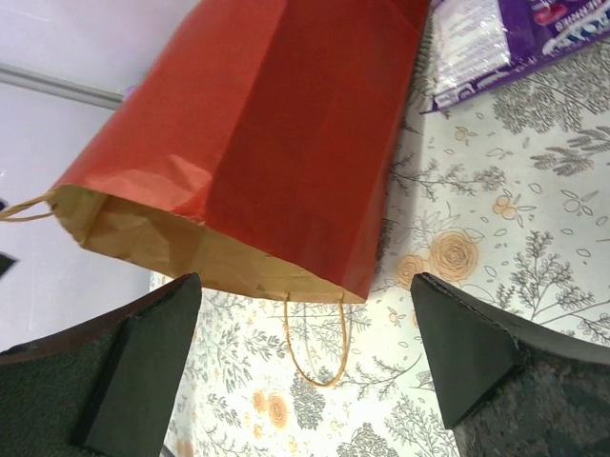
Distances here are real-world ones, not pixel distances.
(1) how far point <579, 224> from point <115, 29>
Solution: 664 mm.
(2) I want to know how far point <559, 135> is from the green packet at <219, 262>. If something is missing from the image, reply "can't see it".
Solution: can't see it
(3) Point to the purple packet. If something is missing from the image, reply "can't see it".
Solution: <496, 39>
(4) Estimate how far from the lens point <268, 20> is.
Solution: 223 mm.
(5) Where in the image do you see any bag, and how far from the camera (in millimetres)? If something is missing from the image, reply "can't see it".
Solution: <287, 125>, 226 mm
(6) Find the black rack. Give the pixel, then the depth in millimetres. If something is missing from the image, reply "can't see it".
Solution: can't see it
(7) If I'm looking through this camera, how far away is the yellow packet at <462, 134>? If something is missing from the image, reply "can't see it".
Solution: can't see it
